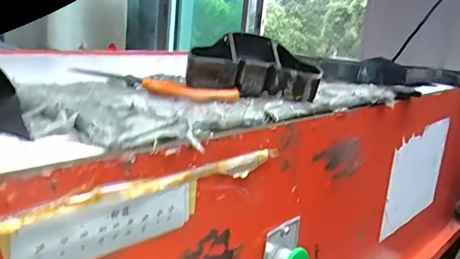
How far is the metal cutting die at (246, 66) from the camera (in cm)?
45.8
